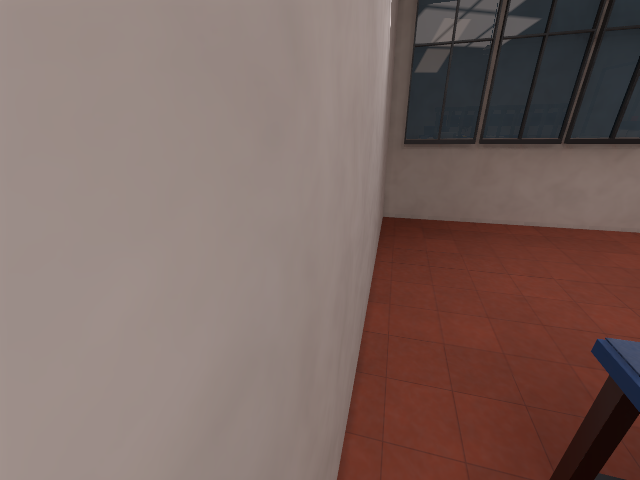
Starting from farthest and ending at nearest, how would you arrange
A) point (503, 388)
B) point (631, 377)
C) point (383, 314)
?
point (383, 314)
point (503, 388)
point (631, 377)

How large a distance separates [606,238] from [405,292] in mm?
3200

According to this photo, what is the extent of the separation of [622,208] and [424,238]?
8.902ft

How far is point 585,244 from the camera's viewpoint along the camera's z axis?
3.518 m

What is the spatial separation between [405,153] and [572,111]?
204.6cm

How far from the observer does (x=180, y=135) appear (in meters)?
0.192

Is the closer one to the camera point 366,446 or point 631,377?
point 631,377

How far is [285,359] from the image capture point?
44.6 centimetres

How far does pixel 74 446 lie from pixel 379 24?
1849 mm

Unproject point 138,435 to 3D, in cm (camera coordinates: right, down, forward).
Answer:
(-11.8, 12.7, 17.9)

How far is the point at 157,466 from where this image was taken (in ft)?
0.646

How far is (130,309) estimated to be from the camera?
165 mm

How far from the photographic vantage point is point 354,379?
70.83 inches

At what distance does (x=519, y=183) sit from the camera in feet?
12.955

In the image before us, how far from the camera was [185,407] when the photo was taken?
221 millimetres

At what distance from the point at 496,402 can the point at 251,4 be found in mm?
2130

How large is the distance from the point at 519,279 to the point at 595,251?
1422 mm

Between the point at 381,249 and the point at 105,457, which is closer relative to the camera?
the point at 105,457

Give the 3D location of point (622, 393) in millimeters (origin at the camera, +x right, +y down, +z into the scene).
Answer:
(964, 489, 876)

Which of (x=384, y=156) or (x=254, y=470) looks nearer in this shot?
(x=254, y=470)

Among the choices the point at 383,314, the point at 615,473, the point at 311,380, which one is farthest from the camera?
the point at 383,314

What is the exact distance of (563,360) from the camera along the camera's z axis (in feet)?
6.220

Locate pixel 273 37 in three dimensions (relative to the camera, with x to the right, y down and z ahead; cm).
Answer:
(-5.3, -23.0, 31.2)
